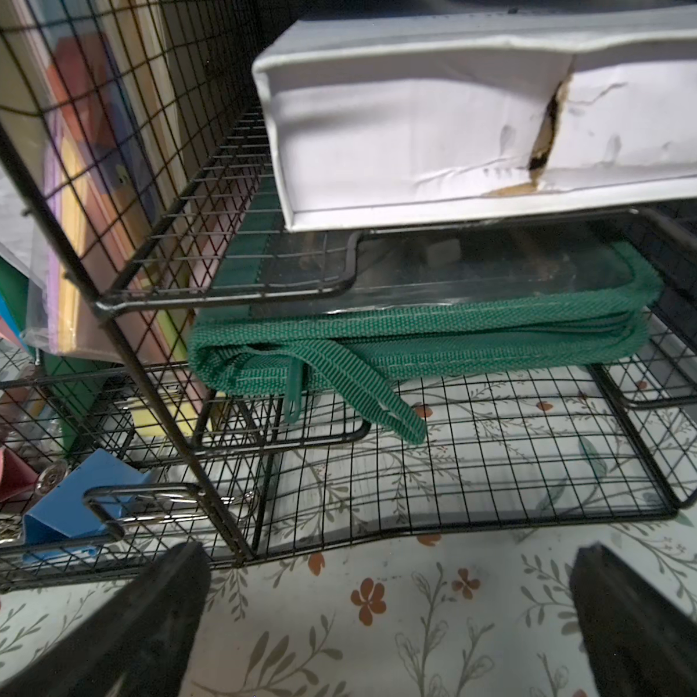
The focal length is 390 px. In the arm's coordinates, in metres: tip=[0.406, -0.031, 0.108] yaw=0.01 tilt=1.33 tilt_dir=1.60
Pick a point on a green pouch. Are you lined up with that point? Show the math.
Green pouch: at (426, 338)
Going straight down, the gripper lands at: (405, 674)
Offset right in the image ≈ 0.011 m
Offset up in the image ≈ 0.071 m
Image right, in the arm's axes = (cos(yaw), sin(yaw)) = (cos(0.01), sin(0.01)) = (1.000, 0.010)
Image up, in the arm's axes = (-sin(yaw), cos(yaw)) = (-0.010, 1.000)
Move = offset right * image right + offset up * image up = 0.011 * (1.000, 0.010) + 0.071 * (-0.010, 1.000) = (0.010, 0.071) m
New position = tip + move = (0.406, -0.031) + (0.010, 0.071) = (0.416, 0.040) m
Distance to move = sqrt(0.010^2 + 0.071^2) = 0.072 m
Lined up (within 0.02 m)? 0.072 >= 0.02, so no
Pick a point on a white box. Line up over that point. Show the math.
White box: at (547, 119)
Going straight down, the gripper lands at: (405, 674)
Offset right in the image ≈ 0.047 m
Offset up in the image ≈ 0.087 m
Image right, in the arm's axes = (cos(yaw), sin(yaw)) = (cos(0.01), sin(0.01)) = (1.000, 0.010)
Image up, in the arm's axes = (-sin(yaw), cos(yaw)) = (-0.010, 1.000)
Move = offset right * image right + offset up * image up = 0.047 * (1.000, 0.010) + 0.087 * (-0.010, 1.000) = (0.046, 0.087) m
New position = tip + move = (0.406, -0.031) + (0.046, 0.087) = (0.452, 0.056) m
Distance to move = sqrt(0.046^2 + 0.087^2) = 0.098 m
Lined up already (within 0.02 m)? 0.098 >= 0.02, so no
